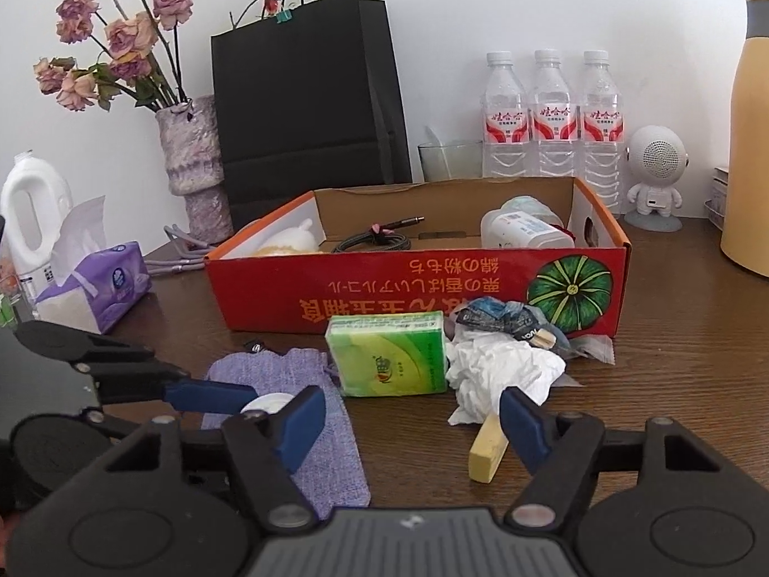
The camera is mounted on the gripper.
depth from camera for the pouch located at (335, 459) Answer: ~199mm
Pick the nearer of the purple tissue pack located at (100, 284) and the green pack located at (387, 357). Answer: the green pack
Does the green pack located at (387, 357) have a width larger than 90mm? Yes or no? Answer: no
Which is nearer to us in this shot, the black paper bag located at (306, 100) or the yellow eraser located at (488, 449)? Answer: the yellow eraser
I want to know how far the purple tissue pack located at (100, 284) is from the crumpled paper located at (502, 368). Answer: ~419mm
